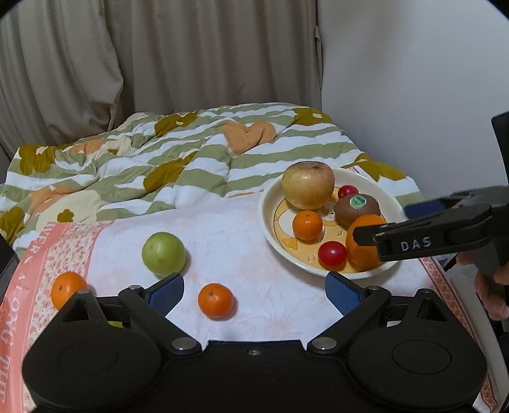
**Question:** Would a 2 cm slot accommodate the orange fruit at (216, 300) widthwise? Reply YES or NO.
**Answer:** NO

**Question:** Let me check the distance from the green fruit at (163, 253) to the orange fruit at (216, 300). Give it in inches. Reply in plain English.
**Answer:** From the green fruit at (163, 253) to the orange fruit at (216, 300) it is 3.2 in.

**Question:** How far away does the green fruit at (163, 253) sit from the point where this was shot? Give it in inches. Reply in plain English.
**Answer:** The z-distance from the camera to the green fruit at (163, 253) is 9.8 in.

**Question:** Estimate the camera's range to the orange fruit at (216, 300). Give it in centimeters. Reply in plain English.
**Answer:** The range from the camera to the orange fruit at (216, 300) is 22.1 cm.

